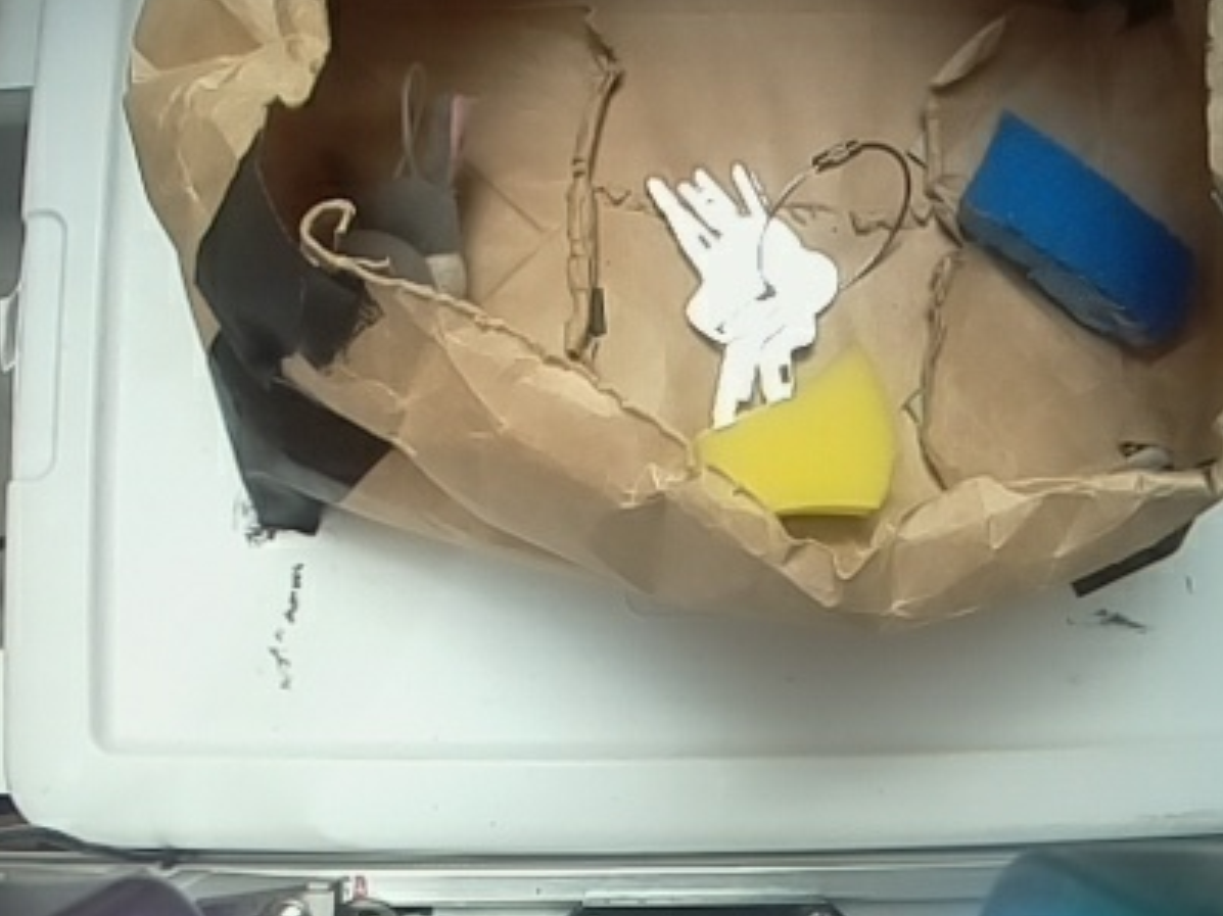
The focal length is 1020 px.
The true length of the blue block, not its pixel size, is 2.7 inches.
The width of the blue block is 1.2 inches.
